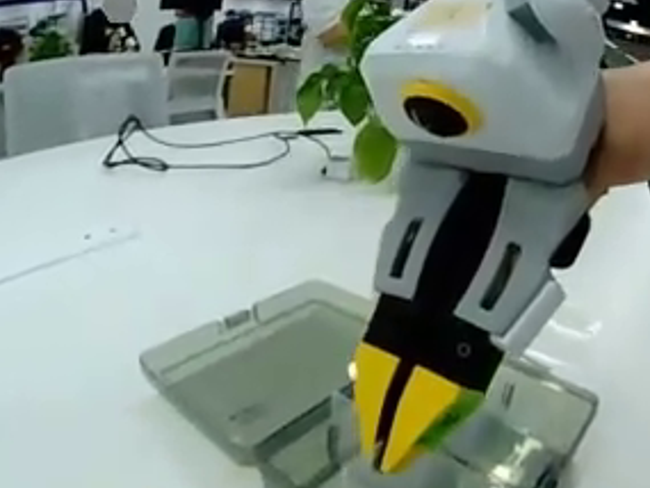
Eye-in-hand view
Depth to point <359, 242>, please. Around 539mm
Are the camera and point <475, 388> more than 320mm apart? Write 1 for yes and 0 for no. 0
Estimate the distance from the camera to point <459, 3>. Around 138mm
Point <336, 169> — depth? Around 786mm
Next: point <210, 185> or point <204, 131>, which is closer to the camera? Point <210, 185>
What's the camera depth reading for point <518, 83>? Around 128mm
